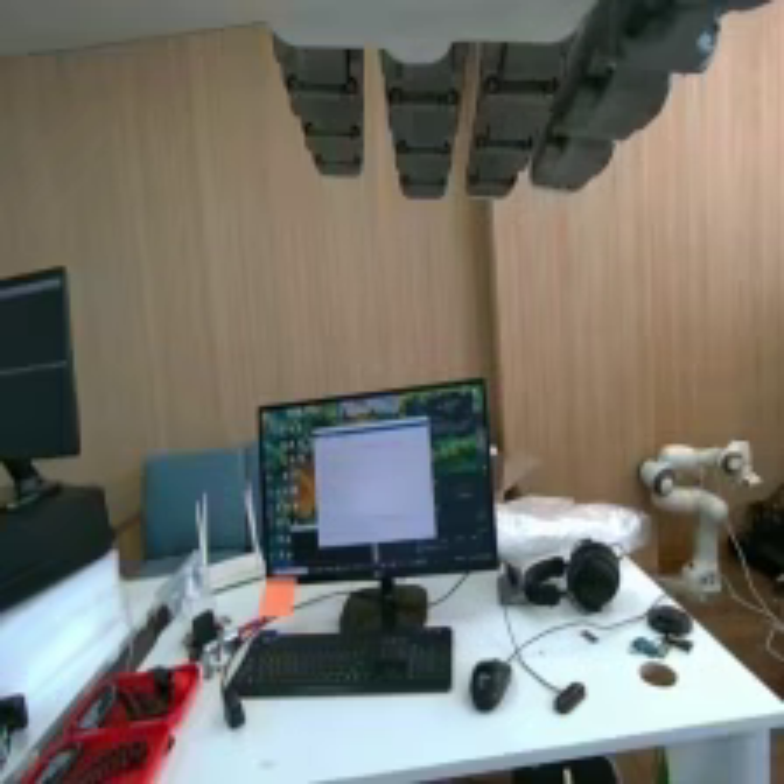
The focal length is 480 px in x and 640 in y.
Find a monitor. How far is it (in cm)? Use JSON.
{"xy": [379, 484], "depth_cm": 111.0}
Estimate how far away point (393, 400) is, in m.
1.115
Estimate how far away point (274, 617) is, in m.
1.176
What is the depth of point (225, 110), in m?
2.780
